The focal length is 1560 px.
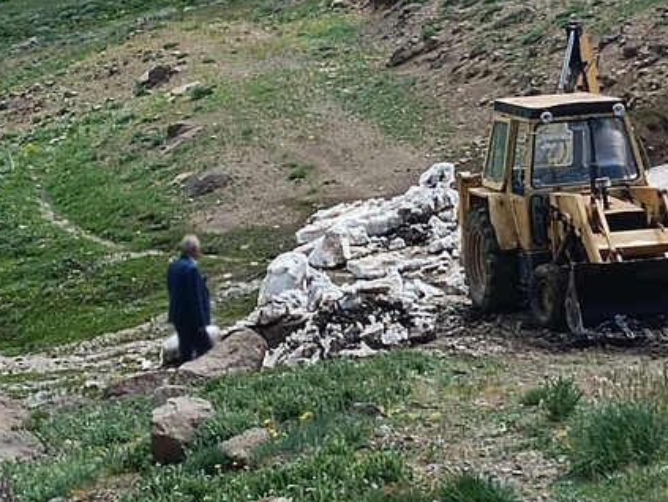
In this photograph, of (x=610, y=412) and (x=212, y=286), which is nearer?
(x=610, y=412)

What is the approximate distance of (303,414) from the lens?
13.9 m

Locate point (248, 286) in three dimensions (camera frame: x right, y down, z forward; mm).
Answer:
(-1543, 642, 28200)

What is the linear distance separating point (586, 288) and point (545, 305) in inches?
45.8

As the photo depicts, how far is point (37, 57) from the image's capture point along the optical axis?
2318 inches

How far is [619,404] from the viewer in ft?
40.4

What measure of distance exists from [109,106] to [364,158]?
12.9 metres

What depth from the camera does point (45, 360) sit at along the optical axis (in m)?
27.5

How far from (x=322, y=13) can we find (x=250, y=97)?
9.96m

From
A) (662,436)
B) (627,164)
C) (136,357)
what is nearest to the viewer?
(662,436)

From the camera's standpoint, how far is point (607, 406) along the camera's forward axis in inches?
482

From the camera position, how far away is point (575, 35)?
21.8 meters

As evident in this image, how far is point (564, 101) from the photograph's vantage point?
61.4 feet

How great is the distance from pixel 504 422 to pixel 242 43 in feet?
122

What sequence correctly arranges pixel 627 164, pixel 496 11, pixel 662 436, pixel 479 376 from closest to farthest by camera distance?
pixel 662 436 → pixel 479 376 → pixel 627 164 → pixel 496 11

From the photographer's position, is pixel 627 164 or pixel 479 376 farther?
pixel 627 164

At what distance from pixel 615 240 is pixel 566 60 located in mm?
4909

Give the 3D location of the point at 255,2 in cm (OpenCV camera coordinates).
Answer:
(-293, -923, 5768)

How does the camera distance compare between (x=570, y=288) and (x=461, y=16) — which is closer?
(x=570, y=288)

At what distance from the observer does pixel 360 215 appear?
27682mm

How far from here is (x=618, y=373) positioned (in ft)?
50.7

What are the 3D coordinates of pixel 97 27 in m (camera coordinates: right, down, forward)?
(-9.61, -9.06, 63.01)

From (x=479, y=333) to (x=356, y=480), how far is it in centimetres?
799
